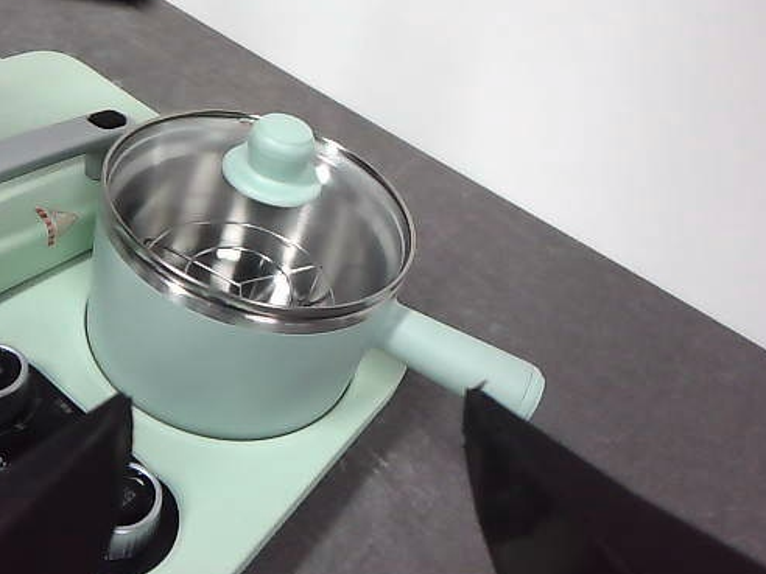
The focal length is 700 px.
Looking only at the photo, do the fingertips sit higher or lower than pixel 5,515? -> Higher.
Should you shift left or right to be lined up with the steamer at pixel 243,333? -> Left.
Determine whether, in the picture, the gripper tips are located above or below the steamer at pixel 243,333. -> Below.
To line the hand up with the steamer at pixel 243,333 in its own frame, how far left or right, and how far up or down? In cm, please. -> Left by 2.3cm, down by 6.9cm.
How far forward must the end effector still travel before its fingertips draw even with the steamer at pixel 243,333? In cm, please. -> 15.8cm.
